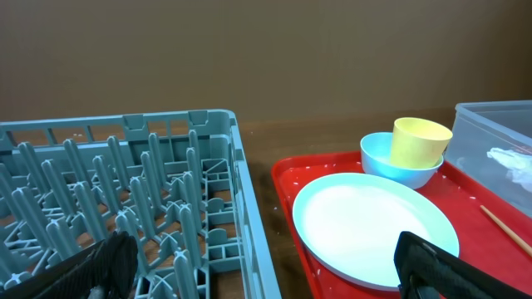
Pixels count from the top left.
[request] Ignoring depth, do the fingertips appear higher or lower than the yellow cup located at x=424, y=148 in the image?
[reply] The fingertips are lower in the image.
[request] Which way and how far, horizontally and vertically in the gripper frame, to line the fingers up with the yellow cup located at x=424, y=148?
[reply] Aligning the claw with the yellow cup located at x=424, y=148 in gripper coordinates takes 218 mm to the right and 89 mm down.
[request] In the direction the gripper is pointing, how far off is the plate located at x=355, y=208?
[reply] Depth-wise, along the approach, the plate located at x=355, y=208 lies in front of the fingers by 225 mm.
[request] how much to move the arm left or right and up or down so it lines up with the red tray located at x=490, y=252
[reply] Depth aside, aligning with the red tray located at x=490, y=252 needs a move of 260 mm to the right and 170 mm down.
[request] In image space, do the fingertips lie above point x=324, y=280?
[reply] Yes.
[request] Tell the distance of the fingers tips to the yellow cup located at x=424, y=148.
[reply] The separation between the fingertips and the yellow cup located at x=424, y=148 measures 355 mm.
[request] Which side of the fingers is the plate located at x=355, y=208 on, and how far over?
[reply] Lining my fingers up with the plate located at x=355, y=208 takes a sideways move of 121 mm to the right.
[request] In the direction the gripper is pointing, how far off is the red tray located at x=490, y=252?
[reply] Counting only the direction the gripper points, the red tray located at x=490, y=252 is ahead of the jaw tips by 156 mm.
